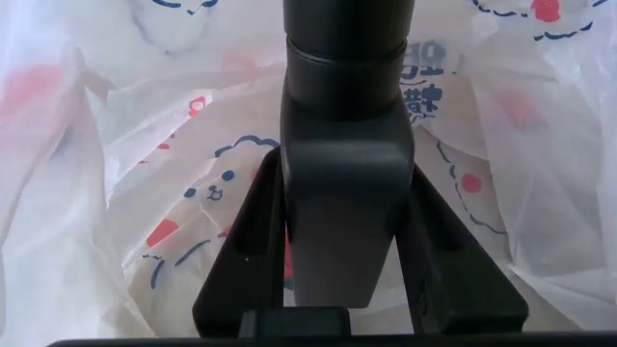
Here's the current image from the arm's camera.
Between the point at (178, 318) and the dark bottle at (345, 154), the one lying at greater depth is the point at (178, 318).
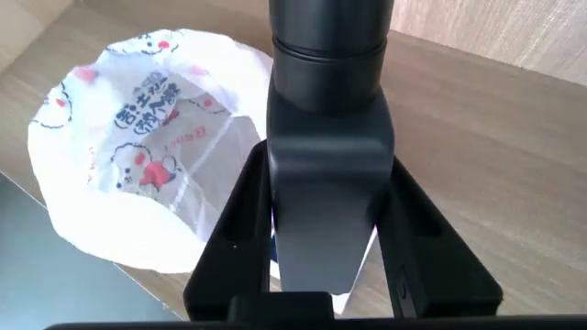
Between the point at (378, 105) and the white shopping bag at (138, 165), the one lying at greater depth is the white shopping bag at (138, 165).
